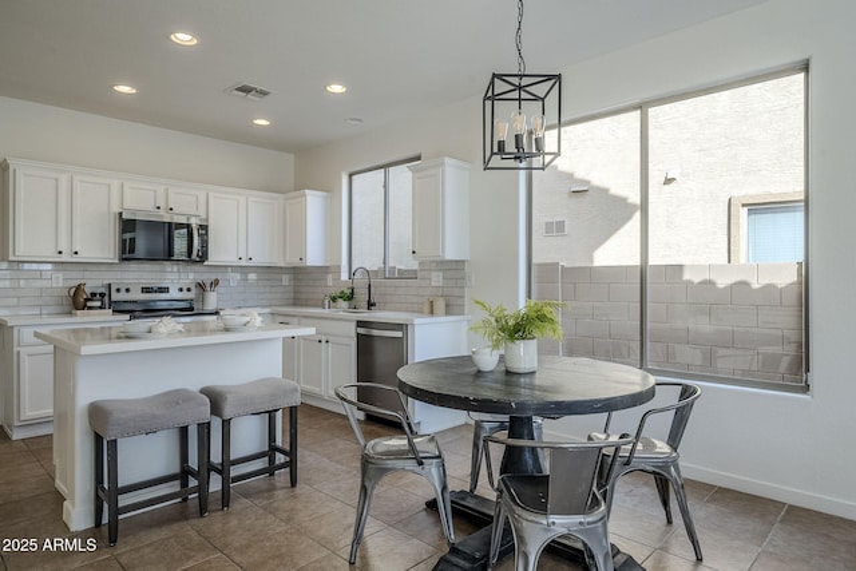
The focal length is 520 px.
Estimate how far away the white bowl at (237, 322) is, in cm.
312.1
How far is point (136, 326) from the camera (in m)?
2.85
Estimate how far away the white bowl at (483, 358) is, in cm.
245.3
